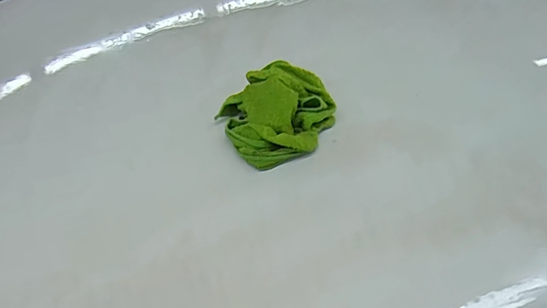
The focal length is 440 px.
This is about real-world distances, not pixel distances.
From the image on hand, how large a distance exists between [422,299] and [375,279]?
37 millimetres

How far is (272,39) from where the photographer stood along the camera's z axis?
56.6 cm

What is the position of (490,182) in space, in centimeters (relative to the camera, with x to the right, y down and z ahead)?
(19.9, 2.6, 40.1)

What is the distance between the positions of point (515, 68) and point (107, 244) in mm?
1245

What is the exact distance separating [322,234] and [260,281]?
0.220 ft

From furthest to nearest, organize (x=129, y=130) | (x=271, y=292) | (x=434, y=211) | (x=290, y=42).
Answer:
(x=290, y=42)
(x=129, y=130)
(x=434, y=211)
(x=271, y=292)

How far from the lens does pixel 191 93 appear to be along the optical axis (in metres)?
0.520

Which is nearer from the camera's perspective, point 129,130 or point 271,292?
point 271,292

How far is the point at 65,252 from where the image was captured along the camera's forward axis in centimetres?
39.5

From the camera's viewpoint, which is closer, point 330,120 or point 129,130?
point 330,120

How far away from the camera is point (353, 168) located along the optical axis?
0.417 m

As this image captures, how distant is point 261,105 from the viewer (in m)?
0.431

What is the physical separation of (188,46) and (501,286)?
447 millimetres

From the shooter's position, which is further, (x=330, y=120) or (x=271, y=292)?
(x=330, y=120)

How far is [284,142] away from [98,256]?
0.195 meters

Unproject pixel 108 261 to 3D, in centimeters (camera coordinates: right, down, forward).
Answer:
(-14.4, 9.3, 38.3)

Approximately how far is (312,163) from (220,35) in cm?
26.1

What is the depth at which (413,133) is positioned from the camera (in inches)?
17.33

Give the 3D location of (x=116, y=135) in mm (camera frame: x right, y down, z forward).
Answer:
(-178, -21, 498)

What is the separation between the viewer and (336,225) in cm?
38.2

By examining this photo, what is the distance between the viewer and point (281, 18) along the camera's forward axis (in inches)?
23.65

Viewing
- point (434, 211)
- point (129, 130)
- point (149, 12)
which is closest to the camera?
point (434, 211)

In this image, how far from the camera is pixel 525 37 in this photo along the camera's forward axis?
1180mm
